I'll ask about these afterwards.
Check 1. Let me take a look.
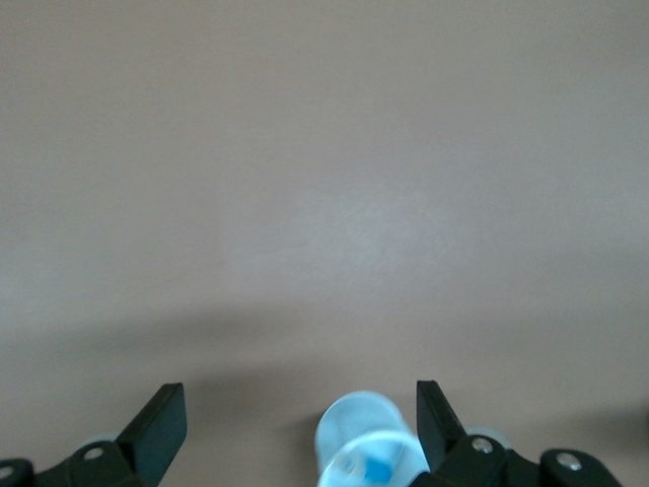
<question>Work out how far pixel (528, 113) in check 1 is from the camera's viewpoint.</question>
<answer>Roughly 387 mm.</answer>
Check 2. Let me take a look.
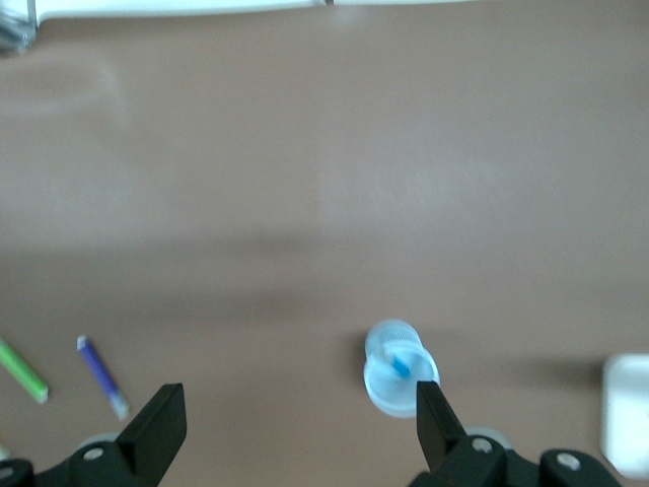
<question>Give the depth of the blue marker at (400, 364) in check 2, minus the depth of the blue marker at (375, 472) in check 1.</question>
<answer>221 mm.</answer>
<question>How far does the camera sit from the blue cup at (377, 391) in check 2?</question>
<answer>Roughly 507 mm.</answer>
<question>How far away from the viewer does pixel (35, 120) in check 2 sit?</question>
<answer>Roughly 574 mm.</answer>
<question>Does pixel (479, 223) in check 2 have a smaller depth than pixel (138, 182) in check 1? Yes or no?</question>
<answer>No.</answer>
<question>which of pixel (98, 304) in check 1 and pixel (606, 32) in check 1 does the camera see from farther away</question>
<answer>Pixel (606, 32) in check 1.</answer>
